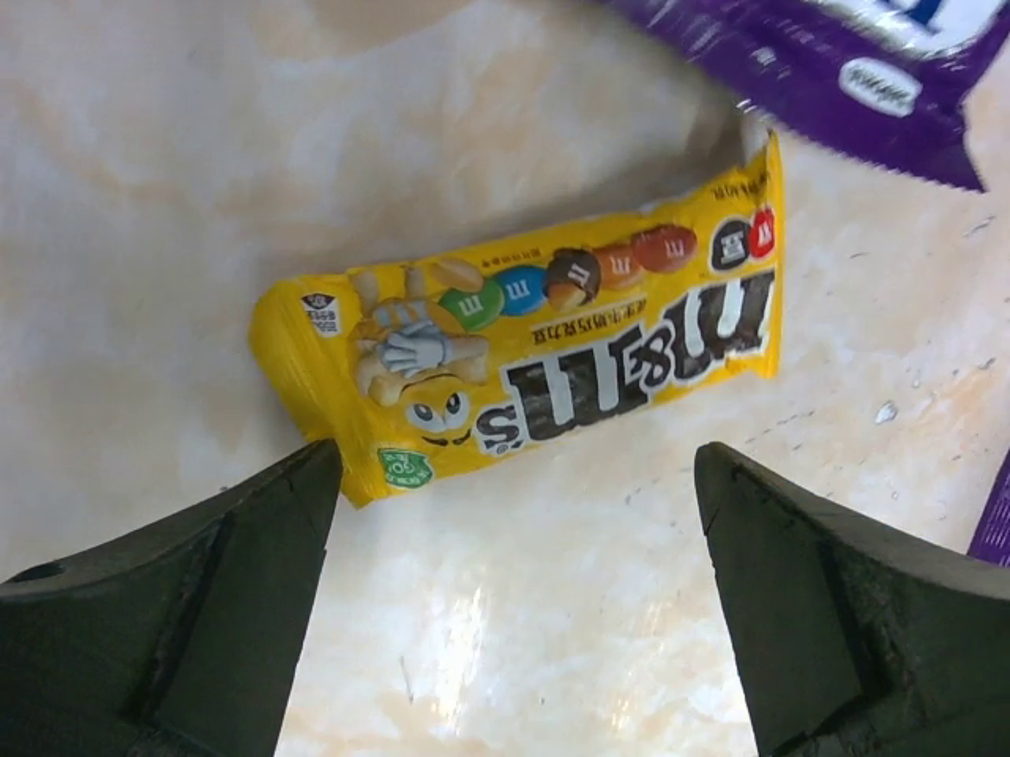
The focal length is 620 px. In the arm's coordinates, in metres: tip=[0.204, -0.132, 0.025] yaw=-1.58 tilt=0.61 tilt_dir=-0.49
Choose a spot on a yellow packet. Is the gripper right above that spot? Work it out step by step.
Yellow packet: pixel (447, 363)
Spot straight below the gripper: (517, 458)
Gap right in the image: about -0.017 m
Gap up in the image: about 0.028 m
Image right, in the arm's axes = (cos(yaw), sin(yaw)) = (cos(-1.58), sin(-1.58)) = (-0.009, -1.000)
Image up, in the arm's axes = (-sin(yaw), cos(yaw)) = (1.000, -0.009)
Move = gap right * image right + gap up * image up = -0.017 * (-0.009, -1.000) + 0.028 * (1.000, -0.009) = (0.028, 0.017) m
Goal = tip + move = (0.204, -0.132) + (0.028, 0.017) = (0.232, -0.115) m
Length of the move = sqrt(0.028^2 + 0.017^2) = 0.033 m
Lined up (within 0.02 m)? 0.033 >= 0.02, so no
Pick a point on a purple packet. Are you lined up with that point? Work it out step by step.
Purple packet: pixel (871, 78)
Spot straight below the gripper: (517, 458)
Gap right in the image: about 0.092 m
Gap up in the image: about 0.087 m
Image right, in the arm's axes = (cos(yaw), sin(yaw)) = (cos(-1.58), sin(-1.58)) = (-0.009, -1.000)
Image up, in the arm's axes = (-sin(yaw), cos(yaw)) = (1.000, -0.009)
Move = gap right * image right + gap up * image up = 0.092 * (-0.009, -1.000) + 0.087 * (1.000, -0.009) = (0.086, -0.093) m
Goal = tip + move = (0.204, -0.132) + (0.086, -0.093) = (0.290, -0.225) m
Length of the move = sqrt(0.086^2 + (-0.093)^2) = 0.127 m
Lined up (within 0.02 m)? 0.127 >= 0.02, so no
